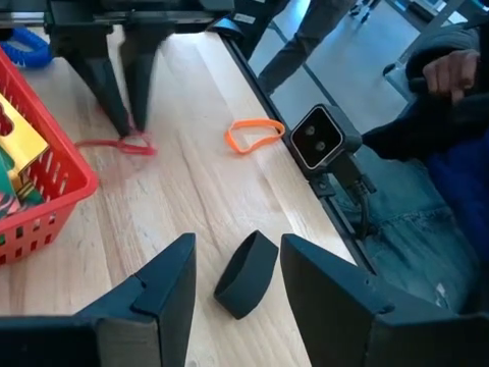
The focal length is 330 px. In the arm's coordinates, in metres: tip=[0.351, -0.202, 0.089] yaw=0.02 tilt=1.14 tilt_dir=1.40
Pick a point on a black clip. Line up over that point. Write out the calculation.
Black clip: pixel (245, 274)
Spot straight below the gripper: (162, 334)
Gap right in the image ≈ 0.038 m
Gap up in the image ≈ 0.030 m
Image right, in the arm's axes = (cos(yaw), sin(yaw)) = (cos(0.02), sin(0.02)) = (1.000, 0.020)
Image up, in the arm's axes = (-sin(yaw), cos(yaw)) = (-0.020, 1.000)
Move = gap right · image right + gap up · image up = 0.038 · (1.000, 0.020) + 0.030 · (-0.020, 1.000) = (0.037, 0.031) m
Target = tip + move = (0.351, -0.202) + (0.037, 0.031) = (0.388, -0.171) m
Length of the move = √(0.037² + 0.031²) = 0.048 m
Lined up before the move (within 0.02 m)? 0.048 ≥ 0.02, so no
